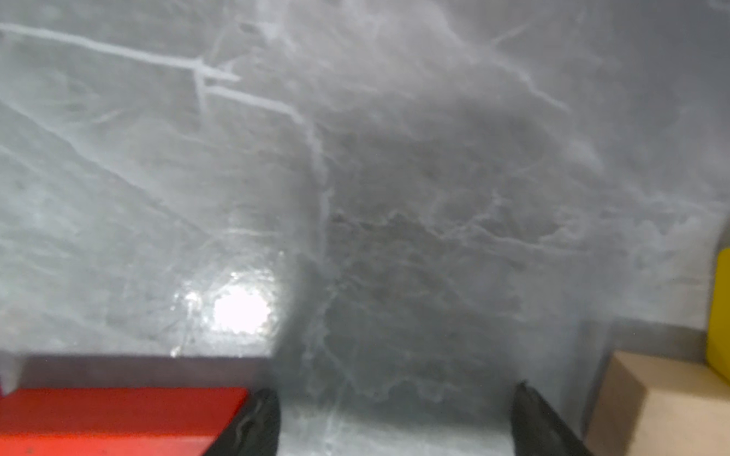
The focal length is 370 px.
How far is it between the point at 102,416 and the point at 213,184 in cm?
5.8

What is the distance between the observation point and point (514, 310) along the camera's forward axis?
93 mm

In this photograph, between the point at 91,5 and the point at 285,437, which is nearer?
the point at 91,5

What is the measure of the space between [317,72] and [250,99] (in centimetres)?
1.6

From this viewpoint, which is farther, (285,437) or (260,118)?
(285,437)

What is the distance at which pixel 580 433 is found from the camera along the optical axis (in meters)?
0.103

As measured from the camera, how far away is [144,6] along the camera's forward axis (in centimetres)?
7.7

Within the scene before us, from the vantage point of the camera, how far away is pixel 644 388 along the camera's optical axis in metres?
0.084

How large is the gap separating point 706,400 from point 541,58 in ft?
0.268

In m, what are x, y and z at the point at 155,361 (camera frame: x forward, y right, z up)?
(0.099, -0.054, -0.032)

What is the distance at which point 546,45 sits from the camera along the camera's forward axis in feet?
0.251

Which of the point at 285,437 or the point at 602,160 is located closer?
the point at 602,160

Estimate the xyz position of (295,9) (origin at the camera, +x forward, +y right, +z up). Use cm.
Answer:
(7.6, -1.5, 4.4)

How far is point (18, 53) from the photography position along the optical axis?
0.080 meters

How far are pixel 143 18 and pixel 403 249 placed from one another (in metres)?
0.074

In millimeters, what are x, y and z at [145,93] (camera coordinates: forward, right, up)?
(81, -48, 28)

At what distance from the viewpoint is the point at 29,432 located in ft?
0.294

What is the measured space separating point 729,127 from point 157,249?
0.137m

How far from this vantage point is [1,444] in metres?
0.089

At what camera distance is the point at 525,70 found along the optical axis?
0.256 feet
